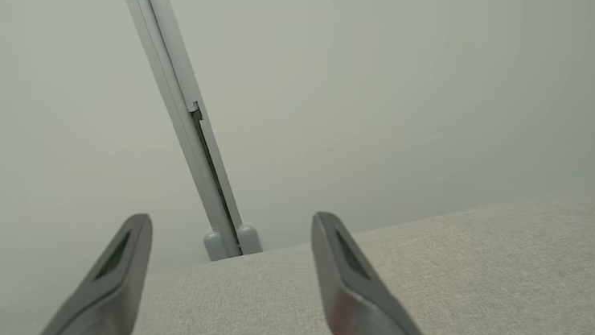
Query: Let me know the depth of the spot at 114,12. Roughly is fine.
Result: 62 centimeters
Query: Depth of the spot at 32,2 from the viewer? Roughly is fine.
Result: 60 centimeters
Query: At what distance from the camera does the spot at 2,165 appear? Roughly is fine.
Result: 70 centimeters
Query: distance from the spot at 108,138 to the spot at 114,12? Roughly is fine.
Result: 23 centimeters
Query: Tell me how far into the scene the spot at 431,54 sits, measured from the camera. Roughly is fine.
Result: 68 centimeters
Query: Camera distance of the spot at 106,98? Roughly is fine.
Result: 67 centimeters
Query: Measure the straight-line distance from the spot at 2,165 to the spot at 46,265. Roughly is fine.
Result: 24 centimeters
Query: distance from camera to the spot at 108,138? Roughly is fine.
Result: 70 centimeters
